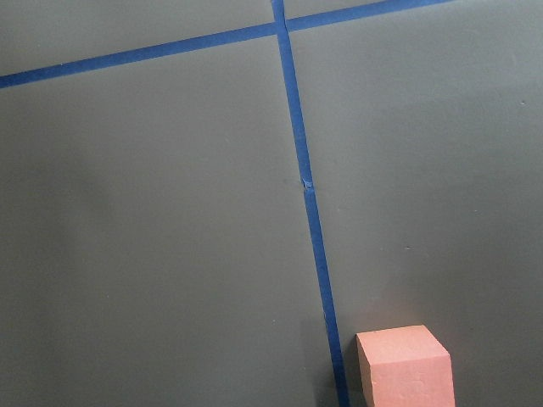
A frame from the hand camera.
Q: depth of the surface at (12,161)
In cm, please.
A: 34.2
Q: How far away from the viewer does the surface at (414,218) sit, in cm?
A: 34.1
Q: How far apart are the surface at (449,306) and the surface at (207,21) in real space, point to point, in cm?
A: 32.1
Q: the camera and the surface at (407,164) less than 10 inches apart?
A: Nope
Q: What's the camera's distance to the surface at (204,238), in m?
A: 0.347
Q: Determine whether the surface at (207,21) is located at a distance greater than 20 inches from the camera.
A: Nope
